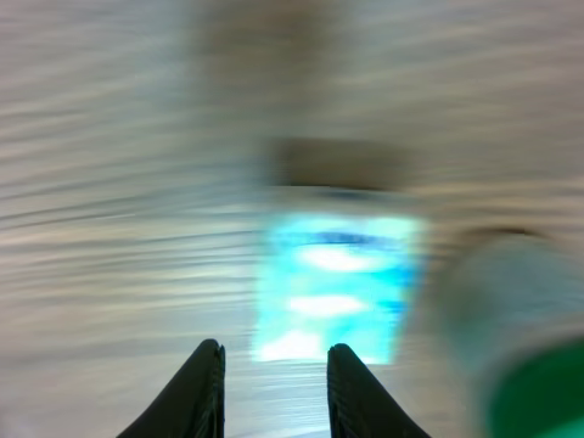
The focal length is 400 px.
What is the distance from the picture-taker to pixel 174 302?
18.6 centimetres

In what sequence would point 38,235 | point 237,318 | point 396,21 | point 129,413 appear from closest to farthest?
point 396,21, point 38,235, point 237,318, point 129,413

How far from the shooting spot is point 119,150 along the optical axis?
145 millimetres

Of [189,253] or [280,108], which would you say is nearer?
[280,108]

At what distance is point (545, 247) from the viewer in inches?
6.93

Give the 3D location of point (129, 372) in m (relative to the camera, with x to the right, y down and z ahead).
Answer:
(-0.088, 0.083, 0.211)

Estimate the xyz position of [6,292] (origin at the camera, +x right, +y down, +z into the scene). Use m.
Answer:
(-0.131, 0.034, 0.178)

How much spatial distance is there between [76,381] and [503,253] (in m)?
0.227

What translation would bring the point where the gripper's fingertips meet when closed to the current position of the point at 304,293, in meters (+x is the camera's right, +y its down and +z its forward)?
(0.006, -0.005, 0.062)

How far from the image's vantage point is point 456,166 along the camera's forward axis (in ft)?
0.510

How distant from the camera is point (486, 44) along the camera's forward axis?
132mm

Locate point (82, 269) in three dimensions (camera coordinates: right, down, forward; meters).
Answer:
(-0.093, 0.022, 0.173)

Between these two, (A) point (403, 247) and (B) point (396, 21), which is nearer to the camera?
(B) point (396, 21)

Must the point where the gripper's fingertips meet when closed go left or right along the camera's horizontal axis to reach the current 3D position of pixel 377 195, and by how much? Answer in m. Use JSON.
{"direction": "right", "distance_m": 0.036}

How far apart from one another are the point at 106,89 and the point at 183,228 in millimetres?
60

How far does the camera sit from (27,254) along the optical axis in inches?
6.58

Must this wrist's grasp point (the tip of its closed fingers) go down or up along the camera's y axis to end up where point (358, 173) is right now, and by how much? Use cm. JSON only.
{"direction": "up", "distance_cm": 5.2}

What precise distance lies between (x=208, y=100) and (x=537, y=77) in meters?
0.116

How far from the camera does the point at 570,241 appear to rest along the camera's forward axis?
17.9 cm

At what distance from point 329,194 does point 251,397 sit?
0.455 ft

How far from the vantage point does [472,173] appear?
158 mm

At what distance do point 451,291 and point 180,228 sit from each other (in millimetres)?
126

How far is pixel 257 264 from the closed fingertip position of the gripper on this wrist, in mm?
84

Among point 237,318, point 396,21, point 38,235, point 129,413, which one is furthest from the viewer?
point 129,413

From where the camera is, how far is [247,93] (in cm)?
13.7

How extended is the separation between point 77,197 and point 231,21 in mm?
91

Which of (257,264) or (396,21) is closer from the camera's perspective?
(396,21)
